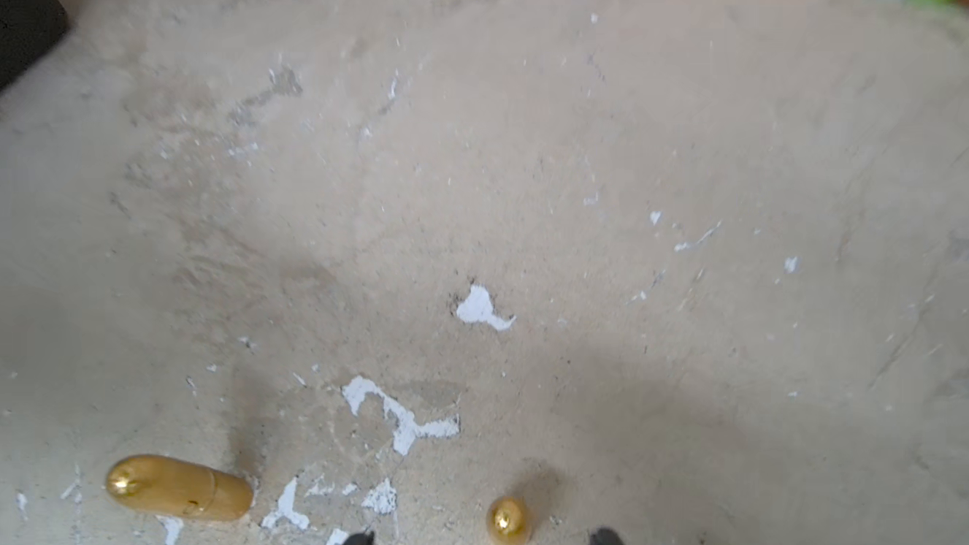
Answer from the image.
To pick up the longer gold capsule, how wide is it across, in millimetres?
20 millimetres

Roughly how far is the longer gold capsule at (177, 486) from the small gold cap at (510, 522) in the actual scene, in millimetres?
124 millimetres

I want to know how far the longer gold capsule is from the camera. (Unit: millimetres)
182 millimetres

